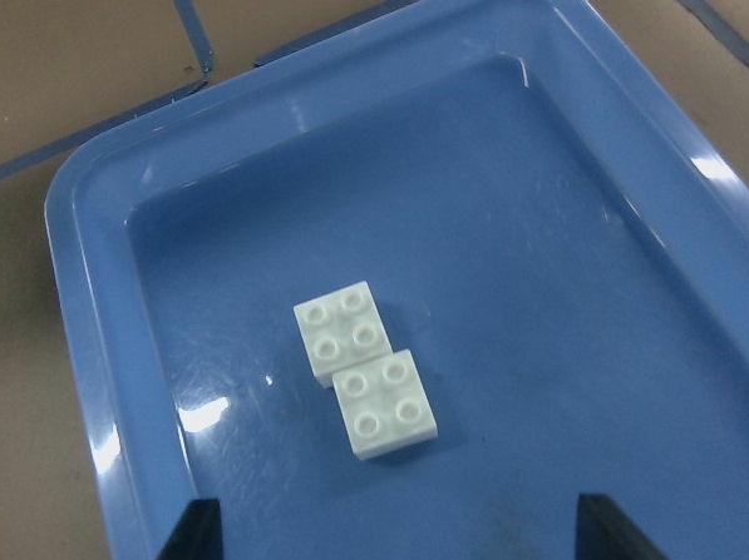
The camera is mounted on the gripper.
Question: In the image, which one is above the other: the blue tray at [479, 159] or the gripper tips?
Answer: The blue tray at [479, 159]

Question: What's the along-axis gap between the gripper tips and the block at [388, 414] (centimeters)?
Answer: About 5.4 cm

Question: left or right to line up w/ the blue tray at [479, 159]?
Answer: Right

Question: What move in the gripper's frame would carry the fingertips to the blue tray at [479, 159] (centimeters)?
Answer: 4.8 cm right, 11.4 cm up, 12.5 cm forward

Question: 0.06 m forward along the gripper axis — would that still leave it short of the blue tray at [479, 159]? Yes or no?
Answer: Yes

